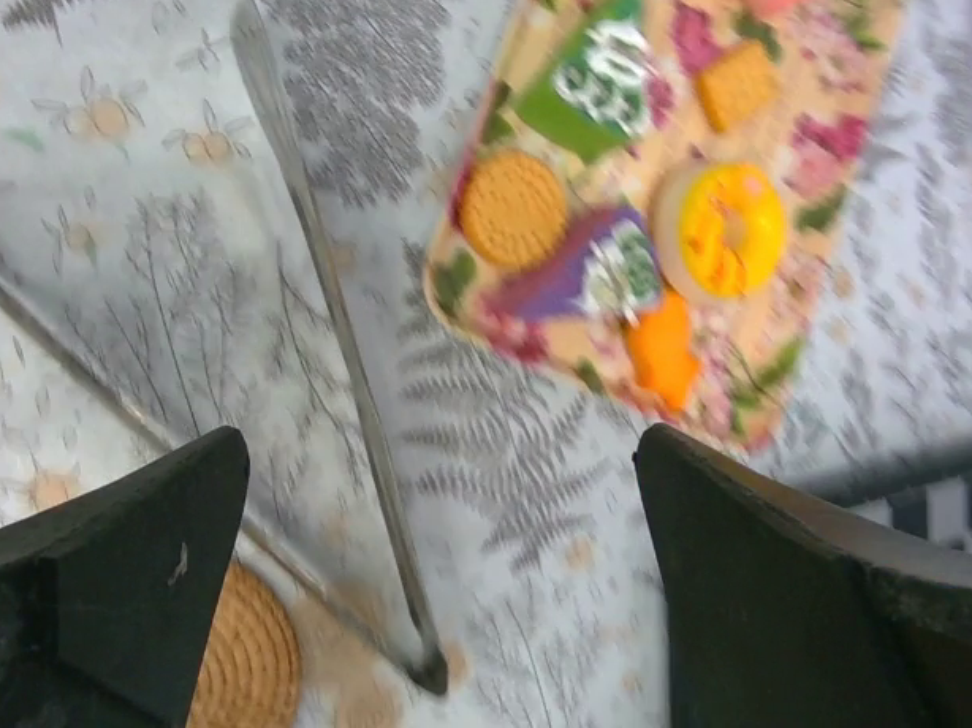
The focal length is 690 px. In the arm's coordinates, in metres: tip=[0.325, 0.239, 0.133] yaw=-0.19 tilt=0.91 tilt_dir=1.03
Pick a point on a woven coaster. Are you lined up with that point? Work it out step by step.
Woven coaster: at (244, 697)
Going straight down, the gripper lands at: (311, 391)
Gap right in the image ≈ -0.029 m
Gap up in the image ≈ -0.117 m
Image right, in the arm's axes = (cos(yaw), sin(yaw)) = (cos(-0.19), sin(-0.19)) = (0.982, -0.189)
Image up, in the arm's axes = (-sin(yaw), cos(yaw)) = (0.189, 0.982)
Move = gap right × image right + gap up × image up = -0.029 × (0.982, -0.189) + (-0.117) × (0.189, 0.982) = (-0.051, -0.109) m
Goal = tip + move = (0.325, 0.239) + (-0.051, -0.109) = (0.274, 0.130) m
Length of the move = √((-0.051)² + (-0.109)²) = 0.120 m
Lined up (within 0.02 m)? 0.120 ≥ 0.02, so no
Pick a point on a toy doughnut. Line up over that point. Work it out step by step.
Toy doughnut: at (721, 222)
Going straight down, the gripper lands at: (311, 391)
Gap right in the image ≈ 0.180 m
Gap up in the image ≈ 0.071 m
Image right, in the arm's axes = (cos(yaw), sin(yaw)) = (cos(-0.19), sin(-0.19)) = (0.982, -0.189)
Image up, in the arm's axes = (-sin(yaw), cos(yaw)) = (0.189, 0.982)
Move = gap right × image right + gap up × image up = 0.180 × (0.982, -0.189) + 0.071 × (0.189, 0.982) = (0.190, 0.036) m
Goal = tip + move = (0.325, 0.239) + (0.190, 0.036) = (0.515, 0.275) m
Length of the move = √(0.190² + 0.036²) = 0.193 m
Already lined up (within 0.02 m)? 0.193 ≥ 0.02, so no
